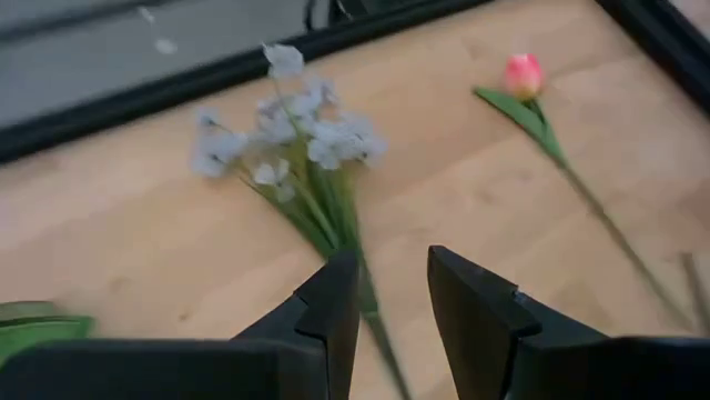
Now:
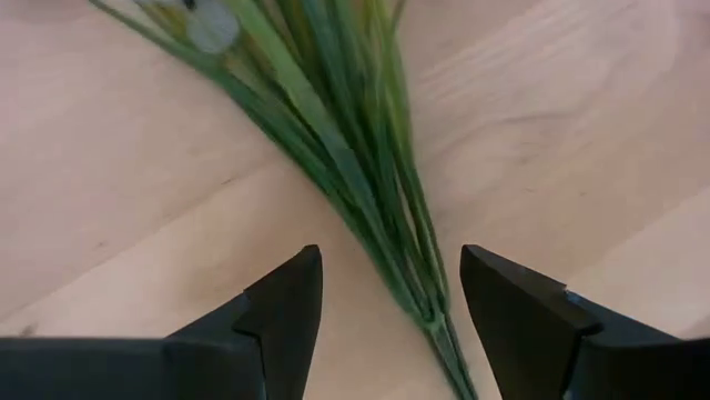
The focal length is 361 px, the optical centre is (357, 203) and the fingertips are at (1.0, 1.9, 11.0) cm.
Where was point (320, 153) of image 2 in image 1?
[323, 242]
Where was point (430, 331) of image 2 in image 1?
[371, 323]
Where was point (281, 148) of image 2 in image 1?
[307, 240]
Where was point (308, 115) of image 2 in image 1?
[320, 226]
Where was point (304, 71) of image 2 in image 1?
[318, 210]
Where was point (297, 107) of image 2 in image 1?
[319, 221]
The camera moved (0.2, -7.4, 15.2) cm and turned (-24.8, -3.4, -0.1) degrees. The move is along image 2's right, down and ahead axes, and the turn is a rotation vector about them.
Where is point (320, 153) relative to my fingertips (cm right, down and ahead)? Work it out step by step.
Match in image 1: (323, 242)
Lens distortion: small
With the camera's turn undone = (323, 242) rotated by (24.8, 3.4, 0.1) degrees = (344, 81)
Parallax in y = 81 − 153 = -72 px
Pixels from centre = 81 − 203 = -122 px
Depth = (focal length × move down − pixels from centre × move ahead) / parallax = (361 × (-7.4) − (-122) × 15.2) / (-72) = (-2671.4 − (-1854.4)) / (-72) = -817 / (-72) = 11.3 cm
Right of the camera = (x − centre x) × depth / focal length = (320 − 357) × 11.3 / 361 = -1.2 cm
Down from the camera = (y − centre y) × depth / focal length = (153 − 203) × 11.3 / 361 = -1.6 cm
Offset = (right, down, depth) − fingertips = (-1.2, -1.6, 11.3) − (1.0, 1.9, 11.0) = (-2.2, -3.5, 0.3) cm
Would closing now pinch that exact spot? no
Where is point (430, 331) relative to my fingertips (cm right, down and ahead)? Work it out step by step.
Match in image 1: (371, 323)
Lens distortion: small
With the camera's turn undone = (371, 323) rotated by (24.8, 3.4, 0.1) degrees = (392, 163)
Parallax in y = 163 − 331 = -168 px
Pixels from centre = 163 − 203 = -40 px
Depth = (focal length × move down − pixels from centre × move ahead) / parallax = (361 × (-7.4) − (-40) × 15.2) / (-168) = (-2671.4 − (-608)) / (-168) = -2063.4 / (-168) = 12.3 cm
Right of the camera = (x − centre x) × depth / focal length = (430 − 357) × 12.3 / 361 = 2.5 cm
Down from the camera = (y − centre y) × depth / focal length = (331 − 203) × 12.3 / 361 = 4.4 cm
Offset = (right, down, depth) − fingertips = (2.5, 4.4, 12.3) − (1.0, 1.9, 11.0) = (1.5, 2.5, 1.3) cm
Would closing now pinch that exact spot? no
